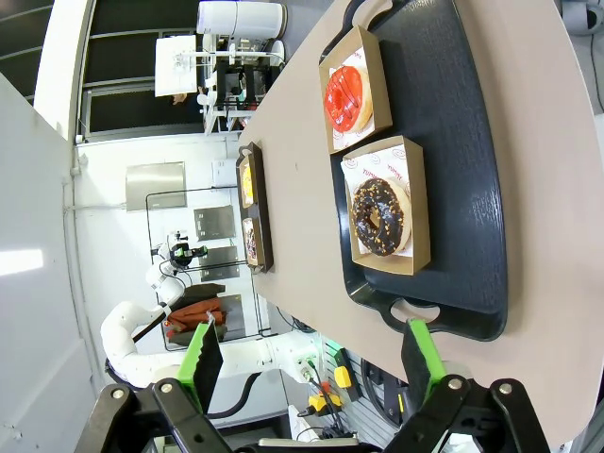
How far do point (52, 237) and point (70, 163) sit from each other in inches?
42.77

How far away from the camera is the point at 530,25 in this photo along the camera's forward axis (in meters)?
0.196

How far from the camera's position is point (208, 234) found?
426.5 centimetres

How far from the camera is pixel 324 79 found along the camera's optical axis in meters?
0.493

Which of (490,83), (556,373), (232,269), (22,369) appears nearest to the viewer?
(556,373)

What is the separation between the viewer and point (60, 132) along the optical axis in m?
3.067

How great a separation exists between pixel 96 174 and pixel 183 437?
176.96 inches

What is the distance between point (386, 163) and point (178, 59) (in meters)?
3.157

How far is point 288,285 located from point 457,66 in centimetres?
67.3

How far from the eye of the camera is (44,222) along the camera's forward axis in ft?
8.812

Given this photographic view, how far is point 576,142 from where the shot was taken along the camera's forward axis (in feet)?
0.617

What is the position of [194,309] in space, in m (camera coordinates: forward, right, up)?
(4.074, -1.349, -0.938)

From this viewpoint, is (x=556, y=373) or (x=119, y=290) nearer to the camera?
(x=556, y=373)

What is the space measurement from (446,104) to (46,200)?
3664 mm

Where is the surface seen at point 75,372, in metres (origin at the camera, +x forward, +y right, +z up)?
(2.908, -2.447, -1.492)

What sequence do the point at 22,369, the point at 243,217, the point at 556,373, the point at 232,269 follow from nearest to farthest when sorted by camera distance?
the point at 556,373
the point at 243,217
the point at 22,369
the point at 232,269

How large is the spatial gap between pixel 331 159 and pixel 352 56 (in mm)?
155

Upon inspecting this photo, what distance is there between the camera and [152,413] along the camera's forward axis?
8.9 cm

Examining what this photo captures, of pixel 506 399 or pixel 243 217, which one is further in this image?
pixel 243 217

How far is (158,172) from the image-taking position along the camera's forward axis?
401.4 centimetres

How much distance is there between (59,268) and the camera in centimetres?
298.4

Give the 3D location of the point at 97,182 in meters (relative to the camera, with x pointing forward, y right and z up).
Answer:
(3.704, -2.552, 0.642)

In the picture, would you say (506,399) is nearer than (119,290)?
Yes
